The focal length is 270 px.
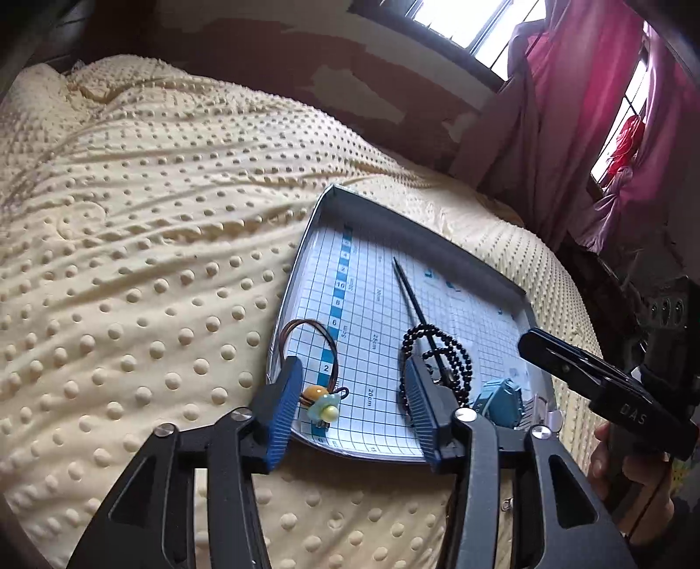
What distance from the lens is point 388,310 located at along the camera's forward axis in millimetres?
248

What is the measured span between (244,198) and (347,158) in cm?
25.7

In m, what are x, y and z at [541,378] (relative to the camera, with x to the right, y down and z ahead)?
(0.266, 0.117, 0.294)

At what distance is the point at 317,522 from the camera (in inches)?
4.46

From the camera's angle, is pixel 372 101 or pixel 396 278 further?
pixel 372 101

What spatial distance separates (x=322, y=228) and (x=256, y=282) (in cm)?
9.8

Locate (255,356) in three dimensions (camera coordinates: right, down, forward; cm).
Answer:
(-6.5, 4.1, 17.0)

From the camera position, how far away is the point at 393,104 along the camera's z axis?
2.610ft

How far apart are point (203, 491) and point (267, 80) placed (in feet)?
3.69

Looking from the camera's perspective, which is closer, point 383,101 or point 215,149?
point 215,149

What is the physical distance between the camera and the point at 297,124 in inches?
14.13

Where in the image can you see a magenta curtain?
(582, 88)

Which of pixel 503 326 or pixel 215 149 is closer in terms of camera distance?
pixel 215 149

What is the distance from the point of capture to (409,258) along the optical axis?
30.8 centimetres

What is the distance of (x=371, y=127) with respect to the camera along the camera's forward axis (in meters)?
0.86

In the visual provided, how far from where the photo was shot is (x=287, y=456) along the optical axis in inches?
5.38

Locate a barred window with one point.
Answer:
[473, 22]

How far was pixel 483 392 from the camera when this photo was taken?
222mm

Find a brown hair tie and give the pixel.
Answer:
[315,345]

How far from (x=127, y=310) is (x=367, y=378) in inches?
7.12
